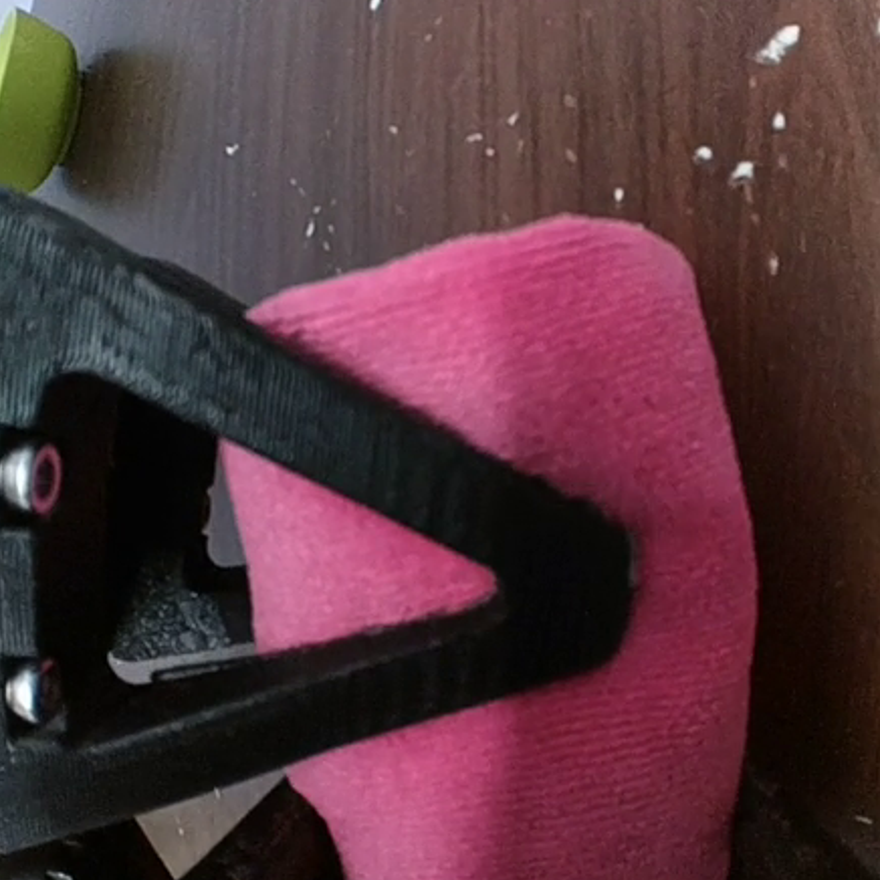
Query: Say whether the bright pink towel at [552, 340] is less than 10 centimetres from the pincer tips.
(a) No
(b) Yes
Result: (b)
